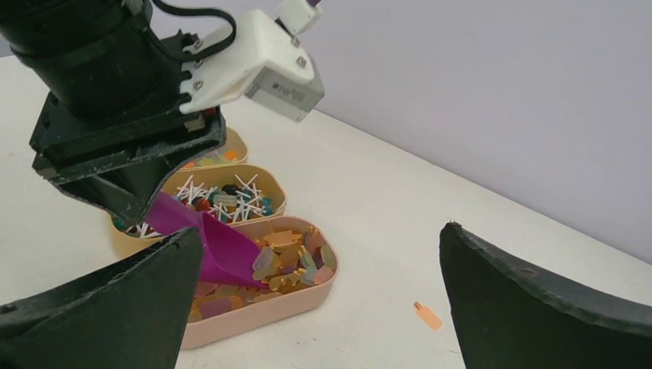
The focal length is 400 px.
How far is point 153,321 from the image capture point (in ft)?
0.344

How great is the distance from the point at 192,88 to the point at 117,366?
0.155 metres

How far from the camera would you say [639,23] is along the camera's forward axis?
0.505 meters

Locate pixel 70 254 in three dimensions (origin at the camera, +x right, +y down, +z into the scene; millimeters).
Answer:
(-254, 70, 395)

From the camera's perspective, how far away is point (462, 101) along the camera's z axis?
2.125 feet

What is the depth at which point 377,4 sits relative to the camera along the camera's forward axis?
0.640 m

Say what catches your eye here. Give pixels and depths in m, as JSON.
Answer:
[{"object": "pink tray", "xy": [261, 312], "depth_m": 0.361}, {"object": "orange-yellow gummies", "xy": [290, 251], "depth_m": 0.434}]

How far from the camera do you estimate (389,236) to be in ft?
1.745

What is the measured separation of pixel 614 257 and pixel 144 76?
2.264ft

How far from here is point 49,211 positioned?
43.3 centimetres

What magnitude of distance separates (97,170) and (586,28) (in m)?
0.599

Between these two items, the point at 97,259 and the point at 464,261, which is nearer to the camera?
the point at 464,261

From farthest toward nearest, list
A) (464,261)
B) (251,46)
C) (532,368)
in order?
(251,46), (464,261), (532,368)

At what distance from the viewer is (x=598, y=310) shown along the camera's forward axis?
7.1 cm

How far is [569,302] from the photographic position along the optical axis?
7.8 cm

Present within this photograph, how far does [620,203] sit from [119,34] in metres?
0.696

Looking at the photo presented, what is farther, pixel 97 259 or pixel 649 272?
pixel 649 272

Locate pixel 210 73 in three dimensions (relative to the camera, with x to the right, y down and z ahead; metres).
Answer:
(-0.061, -0.058, 0.210)
